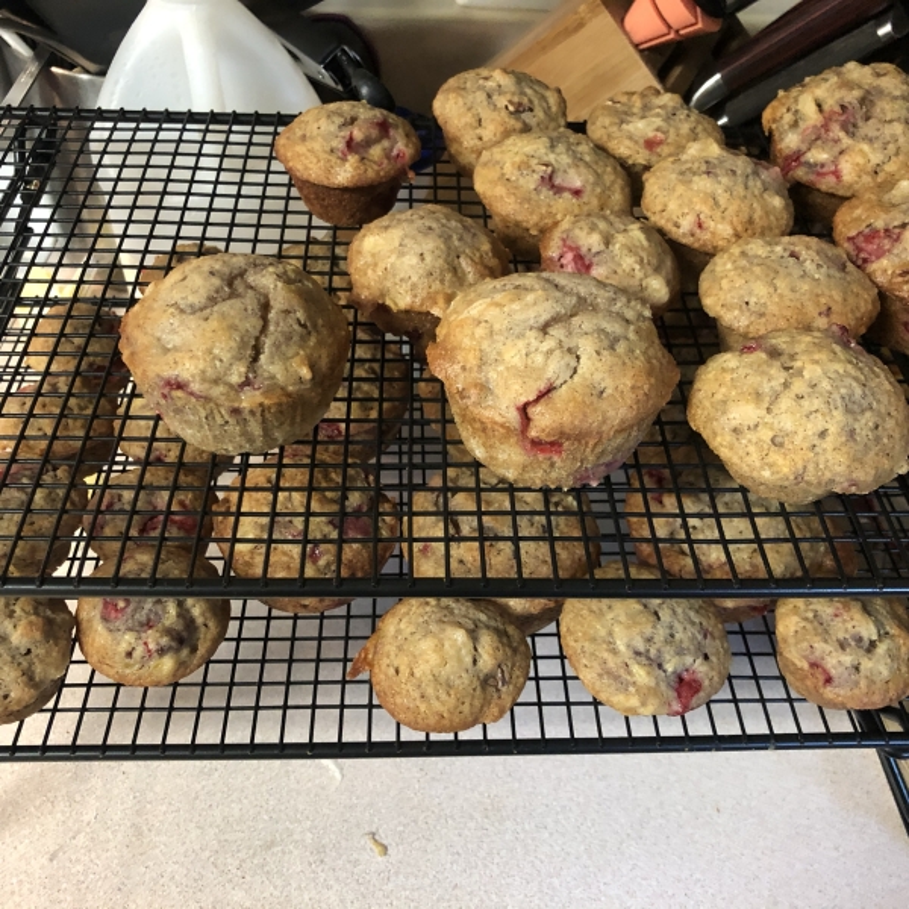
Tell me the distance from the camera to the cracked muffin top at pixel x=787, y=288. Use a full sentence.
The distance from the camera to the cracked muffin top at pixel x=787, y=288 is 0.39 metres.

Which one is deeper in the image, the spot at x=164, y=780 or the red fruit chunk at pixel x=873, y=244? Use a full sentence.
Between the red fruit chunk at pixel x=873, y=244 and the spot at x=164, y=780, the object deeper in the scene is the spot at x=164, y=780.

Guess how far the muffin top at pixel x=232, y=332 is from the lens. Use a full sentence.
The distance between the lens and the muffin top at pixel x=232, y=332 is 0.36 metres.

Where along the depth axis is the spot at x=806, y=264, counting from the camera? Use a full sentence.
In this image, the depth of the spot at x=806, y=264 is roughly 0.40 metres.

camera to the spot at x=461, y=534 distance pls
Use a full sentence.
The distance between the lens and the spot at x=461, y=534 is 0.41 metres.

Range to the spot at x=312, y=347? Use a full sentence.
As far as I can tell, the spot at x=312, y=347 is 0.37 metres from the camera.

